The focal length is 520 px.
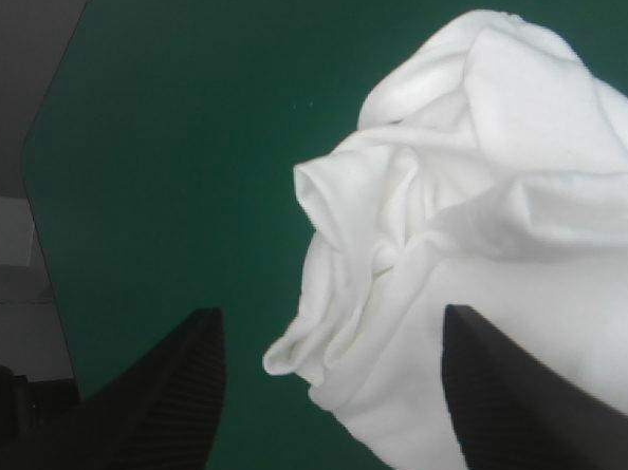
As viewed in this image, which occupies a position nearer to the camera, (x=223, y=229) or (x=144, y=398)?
(x=144, y=398)

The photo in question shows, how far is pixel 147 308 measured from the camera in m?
0.374

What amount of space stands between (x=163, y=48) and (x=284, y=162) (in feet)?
0.588

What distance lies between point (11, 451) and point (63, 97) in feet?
1.727

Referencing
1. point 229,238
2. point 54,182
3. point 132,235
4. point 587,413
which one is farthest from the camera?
point 54,182

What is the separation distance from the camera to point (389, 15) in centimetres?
25.4

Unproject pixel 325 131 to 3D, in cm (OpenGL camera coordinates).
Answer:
(0.6, 5.5, -27.6)

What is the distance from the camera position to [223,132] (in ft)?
1.102

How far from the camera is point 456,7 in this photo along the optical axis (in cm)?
23.0

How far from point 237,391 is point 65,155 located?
1.071 ft

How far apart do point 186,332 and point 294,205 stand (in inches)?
7.18

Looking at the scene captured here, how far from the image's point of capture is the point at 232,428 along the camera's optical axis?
11.83 inches

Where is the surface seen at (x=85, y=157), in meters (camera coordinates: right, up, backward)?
(-0.205, 0.070, -0.472)

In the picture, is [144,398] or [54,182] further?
[54,182]

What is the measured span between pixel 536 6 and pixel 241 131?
0.181 m

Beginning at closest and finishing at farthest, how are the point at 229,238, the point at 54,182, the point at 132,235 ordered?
the point at 229,238 < the point at 132,235 < the point at 54,182

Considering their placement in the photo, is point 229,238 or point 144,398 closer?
point 144,398

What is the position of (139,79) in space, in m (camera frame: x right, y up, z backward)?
(-0.142, 0.126, -0.421)

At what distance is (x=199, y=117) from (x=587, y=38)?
24.6 cm

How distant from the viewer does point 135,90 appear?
0.423 m

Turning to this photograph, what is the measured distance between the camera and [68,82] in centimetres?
51.9

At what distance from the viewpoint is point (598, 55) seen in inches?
7.23

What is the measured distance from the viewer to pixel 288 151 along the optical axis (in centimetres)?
29.4
